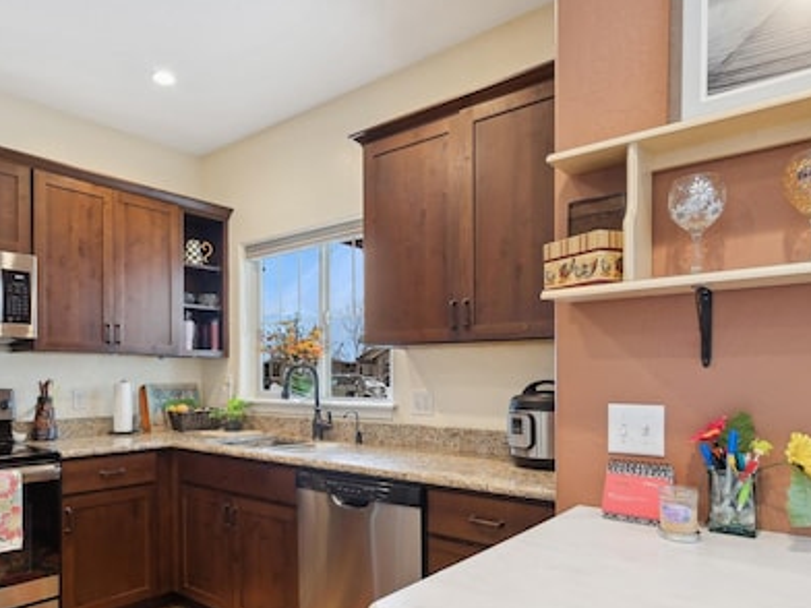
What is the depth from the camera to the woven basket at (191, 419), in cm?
358.8
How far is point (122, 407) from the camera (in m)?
3.40
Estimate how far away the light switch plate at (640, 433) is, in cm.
143.4
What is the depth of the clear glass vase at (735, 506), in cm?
124.6
